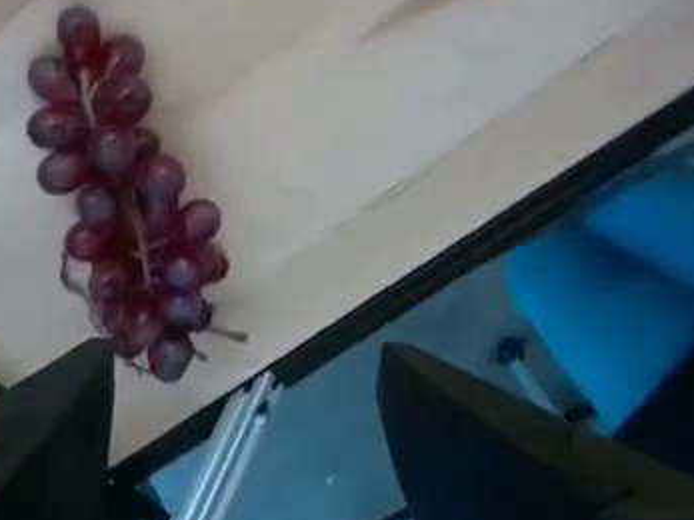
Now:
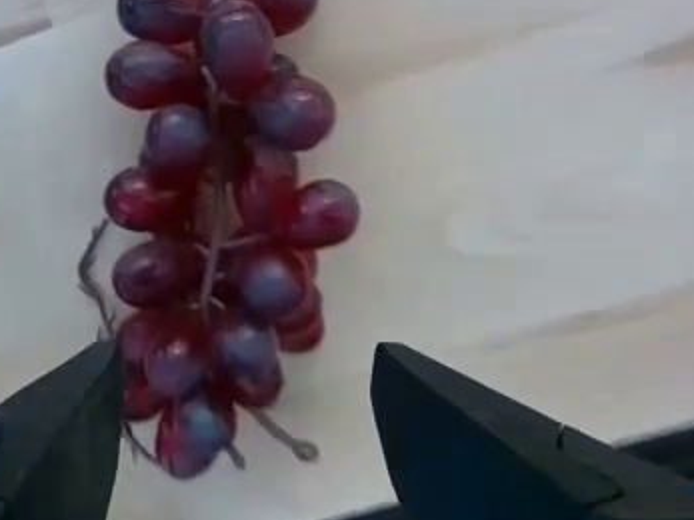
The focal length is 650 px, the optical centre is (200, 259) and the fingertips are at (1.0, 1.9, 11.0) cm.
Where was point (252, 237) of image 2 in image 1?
[164, 239]
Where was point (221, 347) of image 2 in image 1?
[165, 311]
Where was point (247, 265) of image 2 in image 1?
[165, 262]
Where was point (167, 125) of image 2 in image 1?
[88, 203]
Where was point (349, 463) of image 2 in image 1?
[270, 328]
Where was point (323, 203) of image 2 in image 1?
[197, 216]
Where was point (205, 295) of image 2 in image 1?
[147, 280]
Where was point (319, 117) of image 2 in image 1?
[176, 180]
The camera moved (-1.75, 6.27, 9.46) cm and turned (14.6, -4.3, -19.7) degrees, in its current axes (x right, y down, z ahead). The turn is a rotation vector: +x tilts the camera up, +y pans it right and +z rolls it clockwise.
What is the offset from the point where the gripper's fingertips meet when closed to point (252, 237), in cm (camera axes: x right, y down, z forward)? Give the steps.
In image 1: (164, 239)
Lens distortion: small
With the camera's turn undone = (164, 239) rotated by (-14.6, 4.3, 19.7) degrees = (192, 401)
Parallax in y = 401 − 237 = 164 px
Pixels from centre = 401 − 259 = 142 px
Depth = (focal length × move down − pixels from centre × move ahead) / parallax = (650 × 6.27 − 142 × 9.46) / 164 = (4075.5 − 1343.32) / 164 = 2732.18 / 164 = 16.7 cm
Right of the camera = (x − centre x) × depth / focal length = (252 − 200) × 16.7 / 650 = 1.3 cm
Down from the camera = (y − centre y) × depth / focal length = (237 − 259) × 16.7 / 650 = -0.6 cm
Offset = (right, down, depth) − fingertips = (1.3, -0.6, 16.7) − (1.0, 1.9, 11.0) = (0.3, -2.5, 5.7) cm
Would the fingertips close on that exact spot? no
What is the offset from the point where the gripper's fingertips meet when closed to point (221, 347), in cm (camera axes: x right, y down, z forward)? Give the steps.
In image 1: (165, 311)
Lens distortion: small
With the camera's turn undone = (165, 311) rotated by (-14.6, 4.3, 19.7) degrees = (167, 474)
Parallax in y = 474 − 347 = 127 px
Pixels from centre = 474 − 259 = 215 px
Depth = (focal length × move down − pixels from centre × move ahead) / parallax = (650 × 6.27 − 215 × 9.46) / 127 = (4075.5 − 2033.9) / 127 = 2041.6 / 127 = 16.1 cm
Right of the camera = (x − centre x) × depth / focal length = (221 − 200) × 16.1 / 650 = 0.5 cm
Down from the camera = (y − centre y) × depth / focal length = (347 − 259) × 16.1 / 650 = 2.2 cm
Offset = (right, down, depth) − fingertips = (0.5, 2.2, 16.1) − (1.0, 1.9, 11.0) = (-0.5, 0.3, 5.1) cm
Would the fingertips close on that exact spot? no
